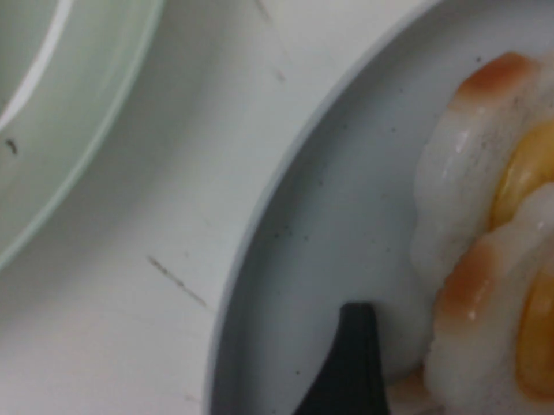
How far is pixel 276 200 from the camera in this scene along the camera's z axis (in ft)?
0.346

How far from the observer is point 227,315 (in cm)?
10.8

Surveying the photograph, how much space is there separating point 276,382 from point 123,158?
5.6 centimetres

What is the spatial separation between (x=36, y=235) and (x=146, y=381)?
0.121 ft

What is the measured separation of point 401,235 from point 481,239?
17 millimetres

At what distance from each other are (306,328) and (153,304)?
1.27 inches

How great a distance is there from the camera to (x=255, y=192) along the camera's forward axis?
108 millimetres

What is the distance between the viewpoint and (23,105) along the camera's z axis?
90 millimetres

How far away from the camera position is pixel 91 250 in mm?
102

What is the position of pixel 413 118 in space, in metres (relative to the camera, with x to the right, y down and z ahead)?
(0.029, -0.019, 0.109)

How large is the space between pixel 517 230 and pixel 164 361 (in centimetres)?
7.8

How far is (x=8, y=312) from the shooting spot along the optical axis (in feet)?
0.325

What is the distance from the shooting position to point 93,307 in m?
0.104

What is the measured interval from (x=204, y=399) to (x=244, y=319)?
21mm

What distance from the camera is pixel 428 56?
0.353 feet

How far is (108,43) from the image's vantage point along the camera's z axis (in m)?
0.090

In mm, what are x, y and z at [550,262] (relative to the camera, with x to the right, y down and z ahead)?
(58, 12, 108)

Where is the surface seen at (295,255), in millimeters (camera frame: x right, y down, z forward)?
(4, 10, 108)
